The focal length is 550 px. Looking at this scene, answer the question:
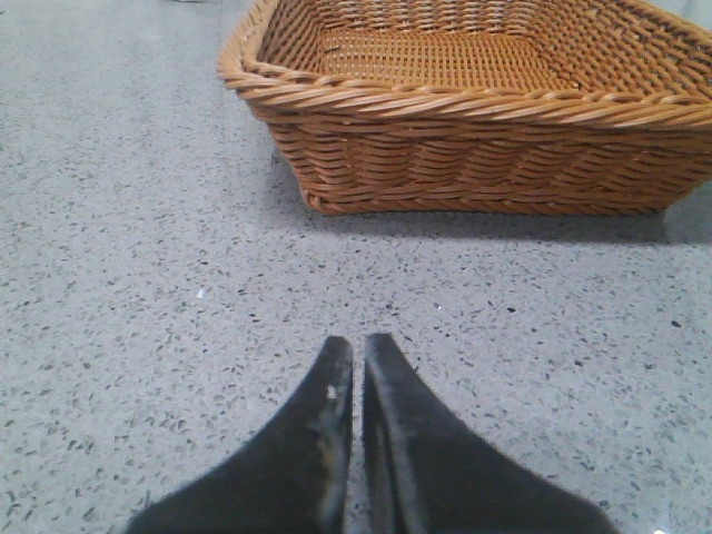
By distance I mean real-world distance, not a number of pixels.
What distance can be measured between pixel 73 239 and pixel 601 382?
0.676 ft

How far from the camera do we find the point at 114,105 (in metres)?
0.34

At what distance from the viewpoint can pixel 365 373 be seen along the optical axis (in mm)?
103

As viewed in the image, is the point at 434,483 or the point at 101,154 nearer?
the point at 434,483

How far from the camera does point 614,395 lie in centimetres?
17.3

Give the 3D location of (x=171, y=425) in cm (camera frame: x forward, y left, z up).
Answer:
(15.8, 5.3, -5.2)

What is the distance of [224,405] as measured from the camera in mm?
164

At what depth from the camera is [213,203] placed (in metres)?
0.25

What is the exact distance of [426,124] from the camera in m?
0.19

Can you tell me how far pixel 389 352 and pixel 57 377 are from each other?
12.0 centimetres

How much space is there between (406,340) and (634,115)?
0.11 metres

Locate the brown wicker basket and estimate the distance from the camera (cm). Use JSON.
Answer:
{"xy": [480, 145], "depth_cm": 19.7}

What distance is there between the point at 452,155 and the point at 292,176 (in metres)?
0.10

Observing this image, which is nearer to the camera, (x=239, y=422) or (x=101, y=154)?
(x=239, y=422)

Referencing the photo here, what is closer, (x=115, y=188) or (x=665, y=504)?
(x=665, y=504)

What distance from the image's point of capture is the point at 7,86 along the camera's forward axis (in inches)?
13.99

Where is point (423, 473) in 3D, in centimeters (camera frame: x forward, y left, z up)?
(6.4, -0.8, -2.6)

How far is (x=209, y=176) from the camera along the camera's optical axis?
0.27m
